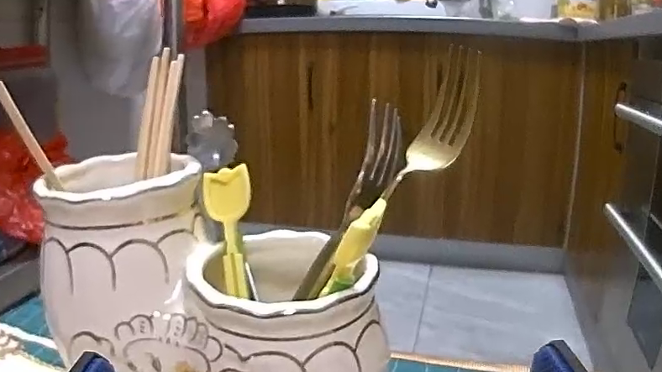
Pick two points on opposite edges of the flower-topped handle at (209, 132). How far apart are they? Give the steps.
Actual size ~ 3.0 cm
Edge pixels: (205, 110), (216, 170)
Size in pixels = sqrt((216 - 205)**2 + (170 - 110)**2) = 61 px
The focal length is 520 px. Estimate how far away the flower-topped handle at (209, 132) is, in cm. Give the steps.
Depth = focal length * actual size / size in pixels = 520 * 3.0 / 61 = 25.6 cm
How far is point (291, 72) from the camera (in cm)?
159.2
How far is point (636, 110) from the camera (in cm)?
79.0
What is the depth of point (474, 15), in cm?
177.9
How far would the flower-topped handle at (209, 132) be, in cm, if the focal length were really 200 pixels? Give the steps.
Depth = focal length * actual size / size in pixels = 200 * 3.0 / 61 = 9.8 cm
